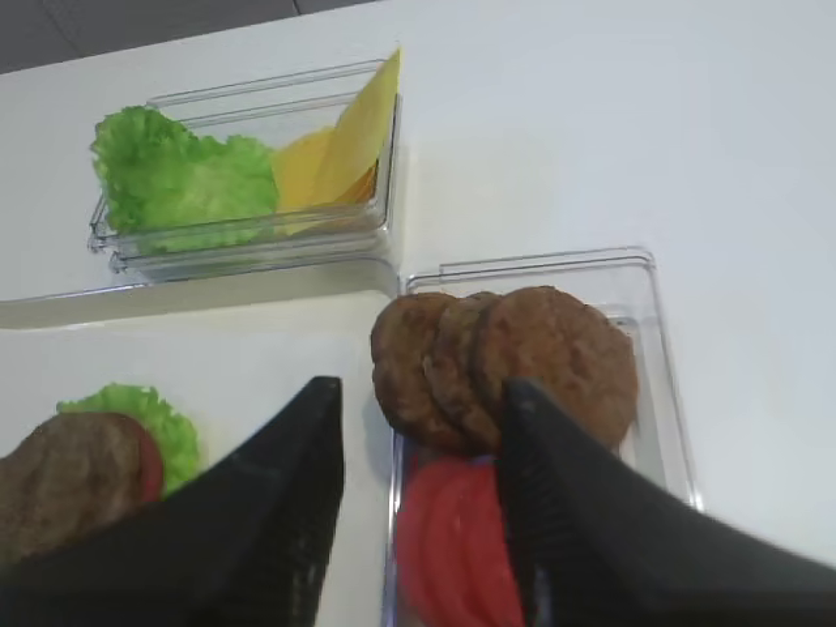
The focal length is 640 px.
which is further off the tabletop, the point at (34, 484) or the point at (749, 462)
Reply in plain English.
The point at (34, 484) is higher.
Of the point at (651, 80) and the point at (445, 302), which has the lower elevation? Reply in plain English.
It's the point at (651, 80).
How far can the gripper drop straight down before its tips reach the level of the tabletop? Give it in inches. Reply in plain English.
The drop is 8.7 in.
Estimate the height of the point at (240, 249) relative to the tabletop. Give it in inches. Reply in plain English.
It's 1.6 in up.
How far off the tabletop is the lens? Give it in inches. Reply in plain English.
It's 13.1 in up.
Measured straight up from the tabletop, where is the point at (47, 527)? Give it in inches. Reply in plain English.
It's 1.5 in up.
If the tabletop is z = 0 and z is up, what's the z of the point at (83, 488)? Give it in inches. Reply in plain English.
It's 1.6 in up.
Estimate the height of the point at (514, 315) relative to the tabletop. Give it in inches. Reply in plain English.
Its height is 2.2 in.
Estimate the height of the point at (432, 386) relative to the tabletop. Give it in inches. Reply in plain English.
Its height is 2.2 in.
